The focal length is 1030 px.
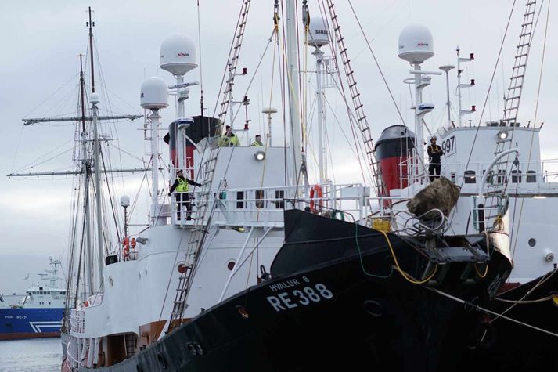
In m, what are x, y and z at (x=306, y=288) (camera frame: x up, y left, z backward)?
(-2.00, -0.53, -20.08)

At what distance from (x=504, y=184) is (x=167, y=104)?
12.0 meters

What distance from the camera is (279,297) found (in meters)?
20.5

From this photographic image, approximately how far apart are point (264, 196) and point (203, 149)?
4.28 m

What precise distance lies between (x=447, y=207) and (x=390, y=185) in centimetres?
1384

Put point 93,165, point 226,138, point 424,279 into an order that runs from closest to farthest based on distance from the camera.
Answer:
point 424,279 → point 226,138 → point 93,165

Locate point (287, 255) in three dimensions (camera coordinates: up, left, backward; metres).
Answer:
(-1.40, -0.17, -20.75)

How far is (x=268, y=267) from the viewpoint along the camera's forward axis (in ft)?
85.9

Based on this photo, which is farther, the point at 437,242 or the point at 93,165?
the point at 93,165

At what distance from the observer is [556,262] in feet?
92.3

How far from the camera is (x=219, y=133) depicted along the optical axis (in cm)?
2856

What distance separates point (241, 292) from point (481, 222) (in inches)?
202

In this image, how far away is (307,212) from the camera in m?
20.4

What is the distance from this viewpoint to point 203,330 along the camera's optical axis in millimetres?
22344

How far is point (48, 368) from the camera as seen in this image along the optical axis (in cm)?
6712

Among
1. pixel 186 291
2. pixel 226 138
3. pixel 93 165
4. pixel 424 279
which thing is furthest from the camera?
pixel 93 165

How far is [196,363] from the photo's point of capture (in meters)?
22.9

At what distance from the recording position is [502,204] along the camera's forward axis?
2175 centimetres

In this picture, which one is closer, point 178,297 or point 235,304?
point 235,304

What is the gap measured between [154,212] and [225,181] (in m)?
3.48

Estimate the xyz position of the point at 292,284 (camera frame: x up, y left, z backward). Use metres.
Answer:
(-1.93, -0.26, -20.20)

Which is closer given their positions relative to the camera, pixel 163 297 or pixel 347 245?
pixel 347 245

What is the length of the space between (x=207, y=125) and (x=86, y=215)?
642 inches
